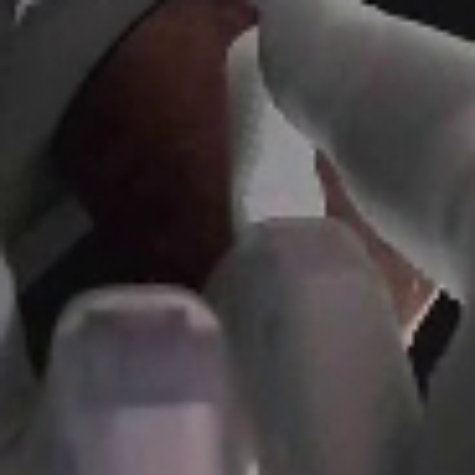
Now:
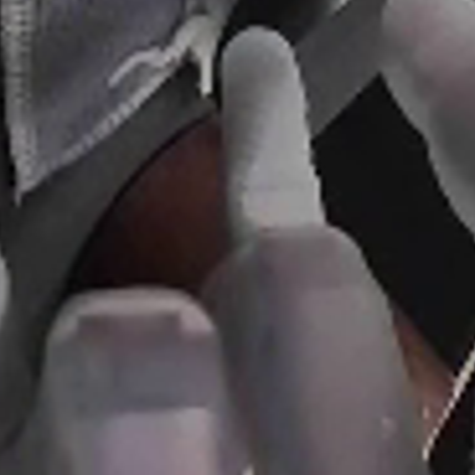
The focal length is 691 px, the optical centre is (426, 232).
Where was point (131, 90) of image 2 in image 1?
out of view
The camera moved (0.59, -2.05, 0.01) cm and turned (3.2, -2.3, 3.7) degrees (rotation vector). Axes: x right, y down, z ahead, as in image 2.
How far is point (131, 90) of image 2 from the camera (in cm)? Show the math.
In image 1: out of view, so can't triangulate
Estimated depth ≈ 15.2 cm
